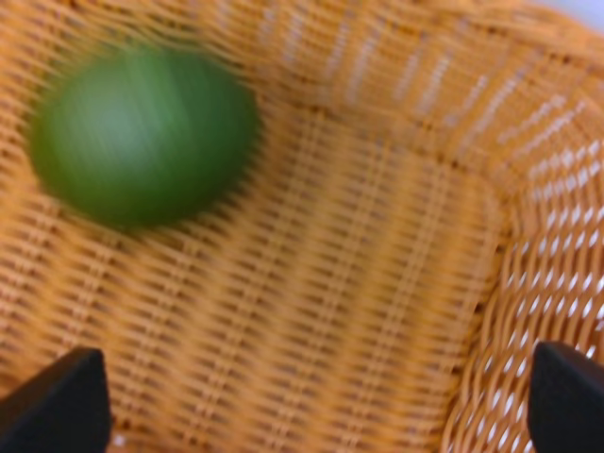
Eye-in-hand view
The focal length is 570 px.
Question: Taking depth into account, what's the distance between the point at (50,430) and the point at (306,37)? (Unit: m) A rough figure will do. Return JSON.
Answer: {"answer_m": 0.15}

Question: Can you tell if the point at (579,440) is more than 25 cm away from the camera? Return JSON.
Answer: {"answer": false}

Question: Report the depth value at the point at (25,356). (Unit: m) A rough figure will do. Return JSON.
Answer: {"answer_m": 0.19}

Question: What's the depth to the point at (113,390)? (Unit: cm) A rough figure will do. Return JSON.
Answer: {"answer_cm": 20}

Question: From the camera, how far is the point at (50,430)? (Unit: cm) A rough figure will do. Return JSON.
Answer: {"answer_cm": 10}

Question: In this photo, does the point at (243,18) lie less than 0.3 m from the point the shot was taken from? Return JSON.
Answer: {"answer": true}

